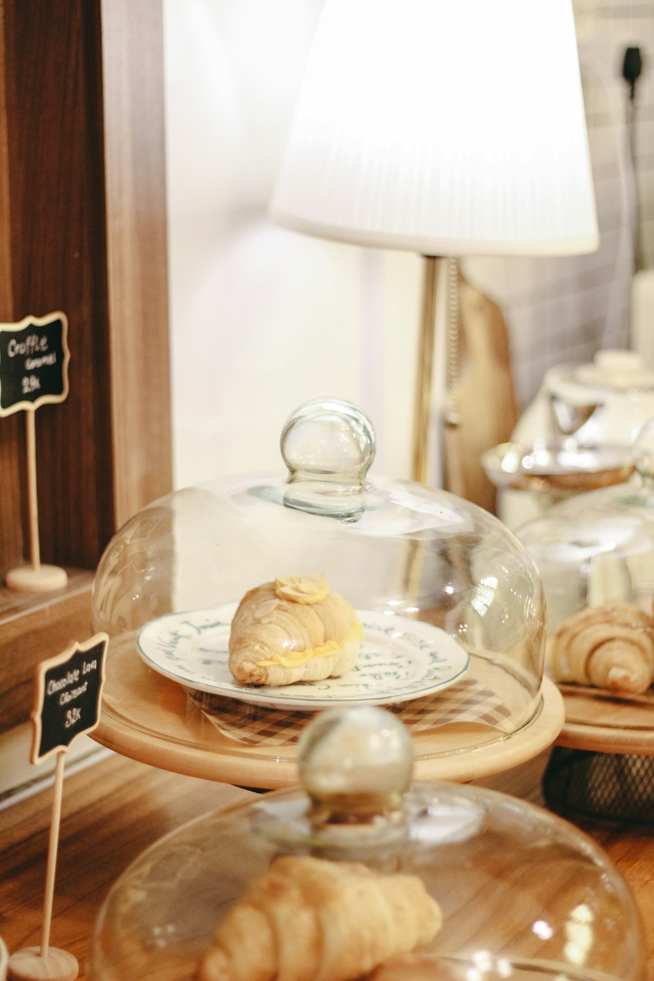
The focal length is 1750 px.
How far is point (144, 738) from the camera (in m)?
1.016
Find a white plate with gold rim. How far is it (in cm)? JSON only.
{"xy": [369, 679], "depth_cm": 106.9}
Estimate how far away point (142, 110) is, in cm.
126.3
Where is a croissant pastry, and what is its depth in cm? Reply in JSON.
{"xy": [293, 633], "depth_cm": 104.8}
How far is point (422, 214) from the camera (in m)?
1.356
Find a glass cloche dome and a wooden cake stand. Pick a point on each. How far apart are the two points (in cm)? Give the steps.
Glass cloche dome: at (347, 551), depth ~ 111.0 cm
Wooden cake stand: at (273, 766), depth ~ 98.5 cm
Gap across the image ~ 12.4 cm
Depth gap = 111.0 - 98.5 = 12.5 cm
Distance = sqrt(gap across the image**2 + depth gap**2) = sqrt(12.4**2 + 12.5**2) = 17.6 cm
